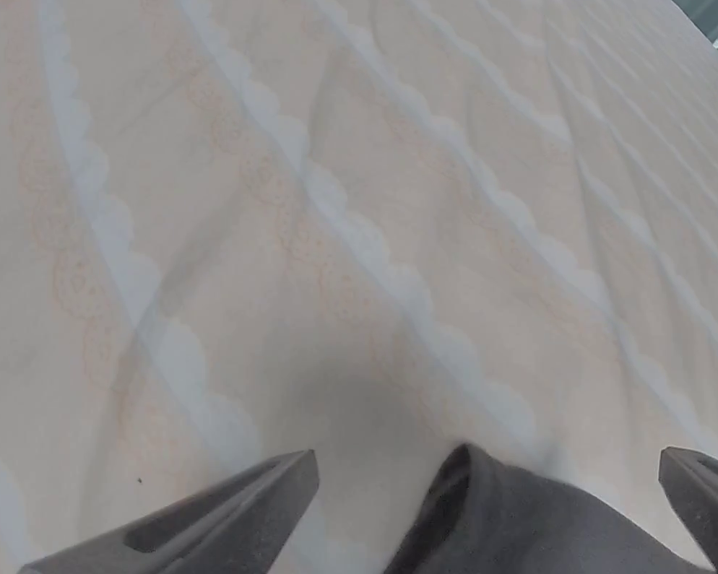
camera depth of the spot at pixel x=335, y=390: 126 millimeters.
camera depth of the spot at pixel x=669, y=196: 212 millimeters.
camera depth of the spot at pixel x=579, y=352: 145 millimeters.
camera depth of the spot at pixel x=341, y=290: 141 millimeters.
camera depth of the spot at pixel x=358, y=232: 151 millimeters.
